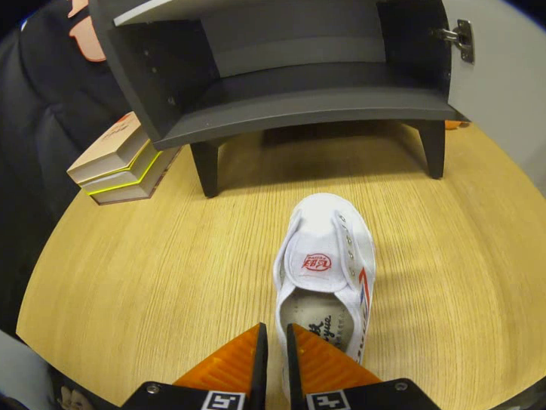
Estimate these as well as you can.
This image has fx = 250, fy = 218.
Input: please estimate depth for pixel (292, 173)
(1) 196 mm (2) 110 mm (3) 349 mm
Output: 3
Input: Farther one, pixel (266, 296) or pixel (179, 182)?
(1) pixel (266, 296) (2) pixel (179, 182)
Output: 2
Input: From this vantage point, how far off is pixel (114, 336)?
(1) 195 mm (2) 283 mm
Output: 1
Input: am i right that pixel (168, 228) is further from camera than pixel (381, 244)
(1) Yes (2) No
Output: 1
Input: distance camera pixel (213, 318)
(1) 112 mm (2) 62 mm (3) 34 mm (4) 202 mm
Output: 4
